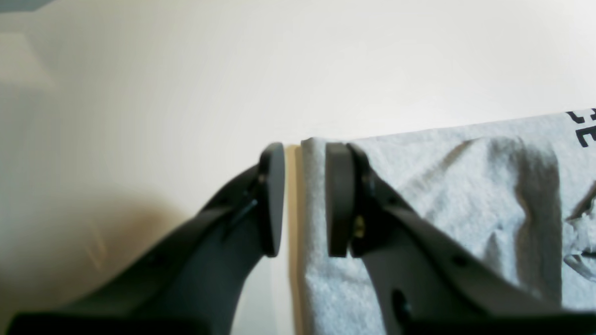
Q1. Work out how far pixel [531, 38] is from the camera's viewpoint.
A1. Maybe 10.8 inches.

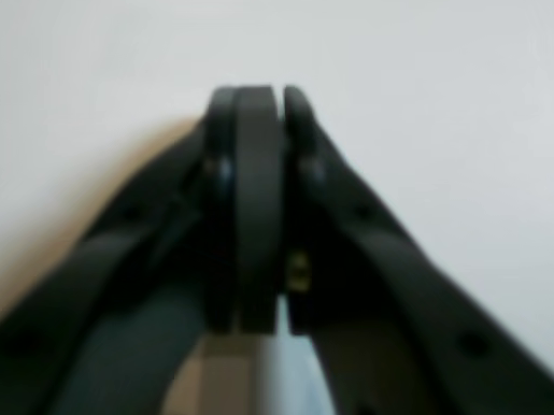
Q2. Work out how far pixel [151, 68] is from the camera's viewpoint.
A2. Maybe 5.3 inches.

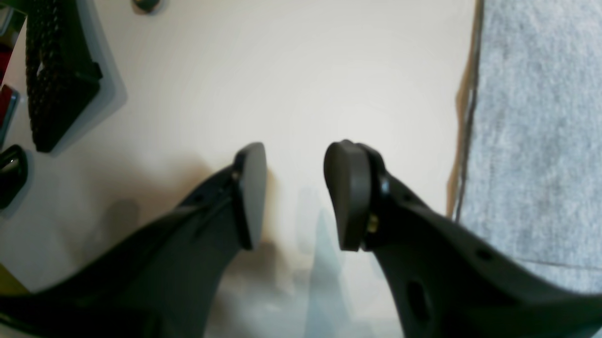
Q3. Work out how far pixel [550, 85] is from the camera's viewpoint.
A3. Maybe 5.7 inches.

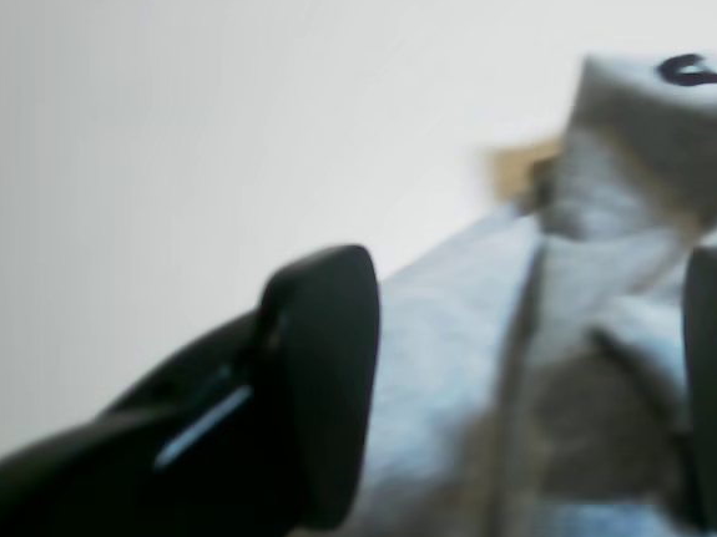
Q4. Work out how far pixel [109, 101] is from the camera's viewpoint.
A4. Maybe 8.6 inches.

